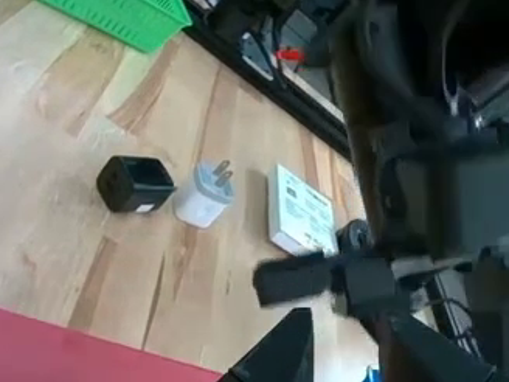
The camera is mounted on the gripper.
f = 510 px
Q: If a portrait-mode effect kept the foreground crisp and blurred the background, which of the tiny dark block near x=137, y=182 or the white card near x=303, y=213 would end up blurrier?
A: the white card
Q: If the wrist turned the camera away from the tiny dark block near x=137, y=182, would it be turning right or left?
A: right
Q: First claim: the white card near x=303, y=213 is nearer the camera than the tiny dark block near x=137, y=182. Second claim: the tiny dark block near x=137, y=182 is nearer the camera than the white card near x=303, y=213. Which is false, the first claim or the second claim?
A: the first claim
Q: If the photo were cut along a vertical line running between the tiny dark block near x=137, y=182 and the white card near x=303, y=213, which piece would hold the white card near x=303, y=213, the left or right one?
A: right
